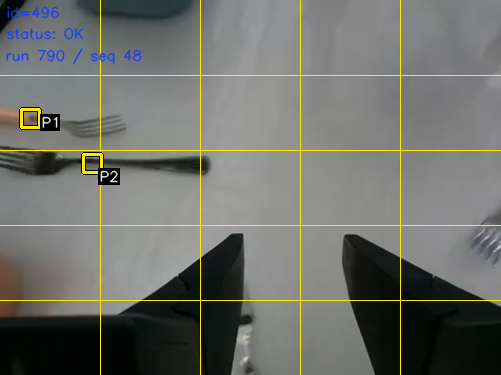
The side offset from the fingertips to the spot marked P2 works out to 18.4 centimetres left.
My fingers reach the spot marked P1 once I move 25.3 centimetres left, 0.8 centimetres up and 25.6 centimetres forward.
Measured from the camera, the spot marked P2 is 34.2 centimetres away.
